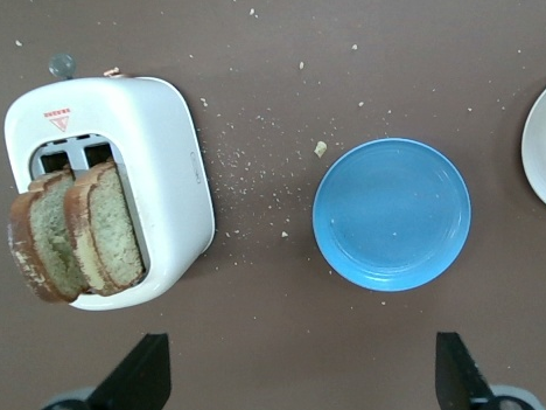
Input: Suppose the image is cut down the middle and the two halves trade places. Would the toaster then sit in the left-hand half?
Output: No
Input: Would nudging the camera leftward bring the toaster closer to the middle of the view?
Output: Yes
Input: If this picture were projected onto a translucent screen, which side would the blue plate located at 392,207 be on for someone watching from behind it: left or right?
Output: Left
